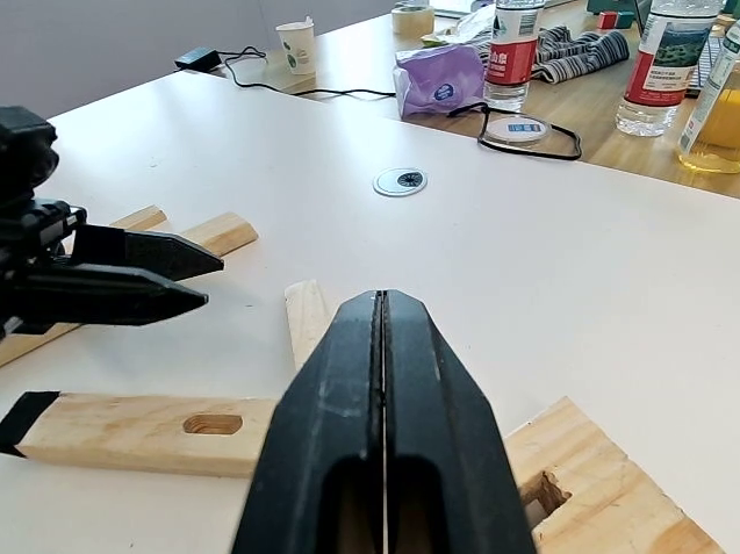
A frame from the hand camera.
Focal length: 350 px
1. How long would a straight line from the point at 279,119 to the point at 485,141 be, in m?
0.323
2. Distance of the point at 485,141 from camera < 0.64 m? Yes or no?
Yes
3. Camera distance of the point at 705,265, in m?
0.252
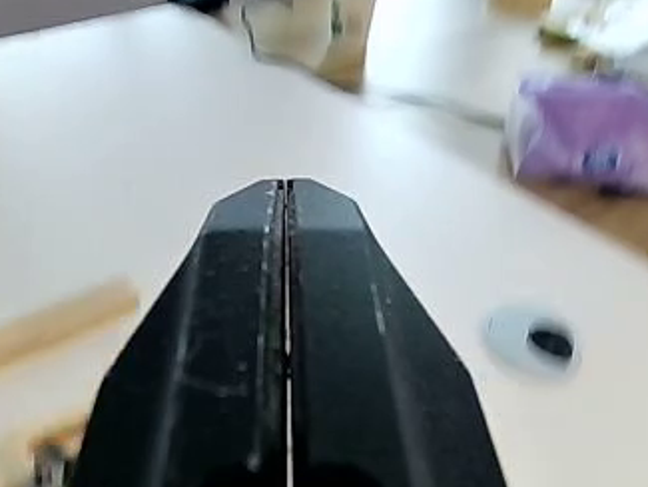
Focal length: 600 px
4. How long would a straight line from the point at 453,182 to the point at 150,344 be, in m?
0.496
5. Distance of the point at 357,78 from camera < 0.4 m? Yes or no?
No
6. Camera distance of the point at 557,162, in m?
0.541
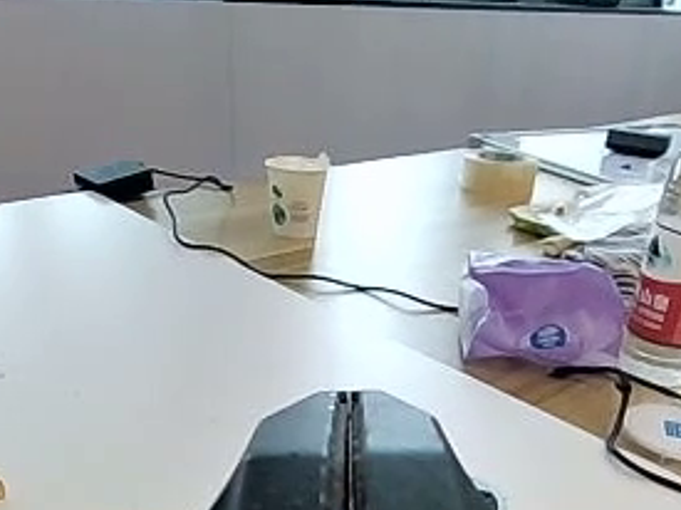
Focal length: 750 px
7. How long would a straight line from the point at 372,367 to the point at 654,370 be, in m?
0.218
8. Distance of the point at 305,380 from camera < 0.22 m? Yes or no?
No
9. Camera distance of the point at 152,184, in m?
1.020
